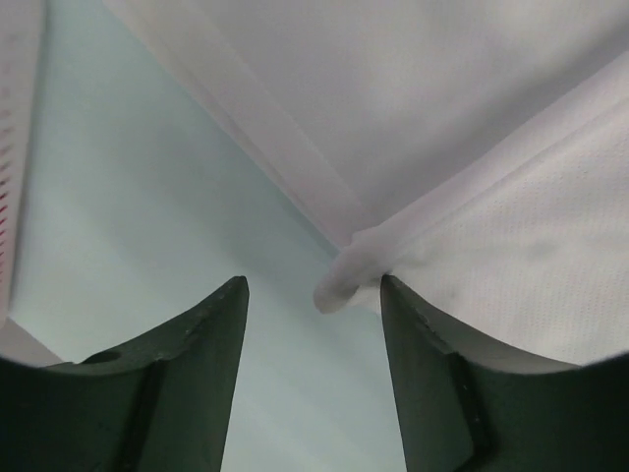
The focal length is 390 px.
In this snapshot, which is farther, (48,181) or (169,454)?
(48,181)

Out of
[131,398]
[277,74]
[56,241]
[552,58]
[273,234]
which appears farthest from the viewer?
[56,241]

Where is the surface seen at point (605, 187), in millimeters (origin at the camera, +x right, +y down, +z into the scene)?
(86, -16, 114)

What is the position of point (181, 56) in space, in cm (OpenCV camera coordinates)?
(-4.8, -6.5, 13.5)

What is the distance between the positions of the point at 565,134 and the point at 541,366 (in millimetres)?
77

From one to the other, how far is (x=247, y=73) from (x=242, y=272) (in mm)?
93

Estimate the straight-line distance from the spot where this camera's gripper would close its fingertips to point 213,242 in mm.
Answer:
59

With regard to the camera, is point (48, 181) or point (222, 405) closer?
point (222, 405)

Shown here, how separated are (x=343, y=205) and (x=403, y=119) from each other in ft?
0.129

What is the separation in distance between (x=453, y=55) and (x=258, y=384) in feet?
0.676

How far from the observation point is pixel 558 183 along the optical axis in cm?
11.6

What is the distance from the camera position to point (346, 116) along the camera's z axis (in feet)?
0.420

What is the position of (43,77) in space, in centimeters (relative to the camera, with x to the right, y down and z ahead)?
(-11.5, -6.8, 16.0)

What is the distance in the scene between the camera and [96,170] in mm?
180

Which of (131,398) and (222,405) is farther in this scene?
(222,405)

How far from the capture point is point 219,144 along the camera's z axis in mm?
150

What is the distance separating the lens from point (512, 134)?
114 mm

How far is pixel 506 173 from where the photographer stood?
119 millimetres

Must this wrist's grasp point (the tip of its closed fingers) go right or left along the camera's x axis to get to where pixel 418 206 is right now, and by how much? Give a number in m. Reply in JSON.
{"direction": "right", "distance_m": 0.037}

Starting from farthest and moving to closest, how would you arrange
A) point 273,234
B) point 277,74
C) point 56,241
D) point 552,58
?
point 56,241, point 273,234, point 277,74, point 552,58

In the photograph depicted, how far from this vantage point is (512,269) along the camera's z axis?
0.140 metres

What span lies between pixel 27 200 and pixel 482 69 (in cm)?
23.2

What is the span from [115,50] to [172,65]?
2.5 centimetres

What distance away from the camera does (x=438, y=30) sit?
0.348 feet

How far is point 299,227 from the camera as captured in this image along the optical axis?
6.30 inches

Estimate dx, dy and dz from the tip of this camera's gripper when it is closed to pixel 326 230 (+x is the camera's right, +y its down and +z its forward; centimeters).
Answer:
(0.5, -2.1, 0.7)

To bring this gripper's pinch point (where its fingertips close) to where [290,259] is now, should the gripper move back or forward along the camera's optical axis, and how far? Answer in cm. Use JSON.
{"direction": "forward", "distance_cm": 2.2}
